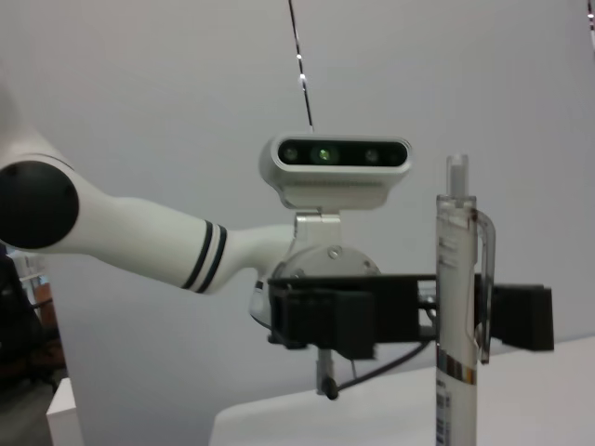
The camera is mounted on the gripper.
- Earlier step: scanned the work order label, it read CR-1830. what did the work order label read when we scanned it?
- The work order label read CR-1830.
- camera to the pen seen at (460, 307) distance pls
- 12.2 inches
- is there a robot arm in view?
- Yes, a white robot arm comes in from the left.
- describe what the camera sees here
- A white robot arm with a camera on top and a black gripper faces us, with a clear pen upright in the foreground and a plain pale wall behind.
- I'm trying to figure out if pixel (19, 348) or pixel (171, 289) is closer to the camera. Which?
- Pixel (171, 289)
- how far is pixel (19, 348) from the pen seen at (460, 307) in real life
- 143.9 inches
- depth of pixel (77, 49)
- 28.6 inches
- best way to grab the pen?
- Pinch the barrel gently, avoiding the clip.
